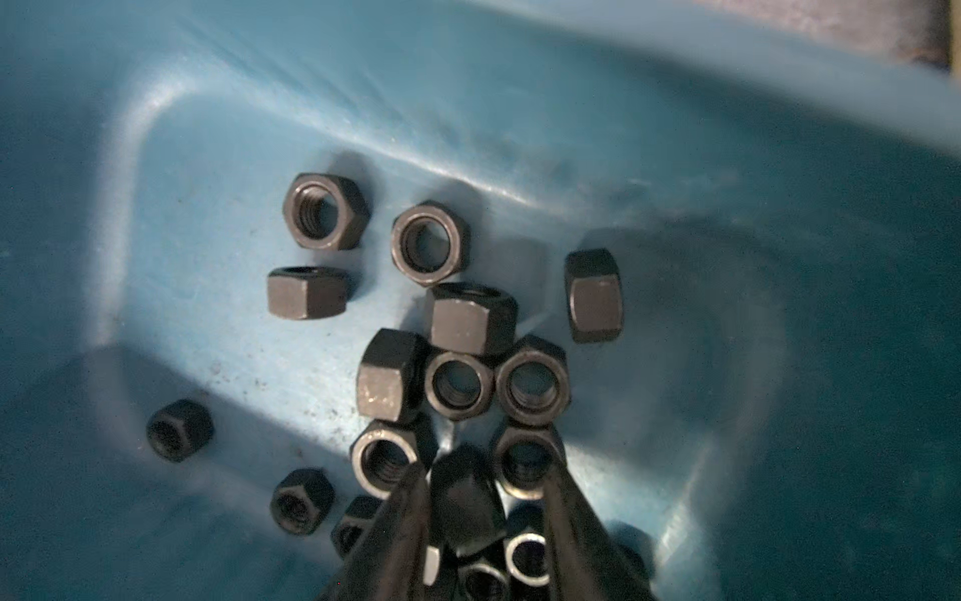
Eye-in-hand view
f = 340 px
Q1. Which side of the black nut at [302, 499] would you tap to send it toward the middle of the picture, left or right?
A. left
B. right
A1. A.

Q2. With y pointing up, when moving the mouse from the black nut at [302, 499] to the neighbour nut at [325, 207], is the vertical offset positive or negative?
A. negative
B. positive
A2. B.

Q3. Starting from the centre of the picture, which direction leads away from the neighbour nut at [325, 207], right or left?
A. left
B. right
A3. B.

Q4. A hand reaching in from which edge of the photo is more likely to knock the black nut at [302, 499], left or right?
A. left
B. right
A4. A.

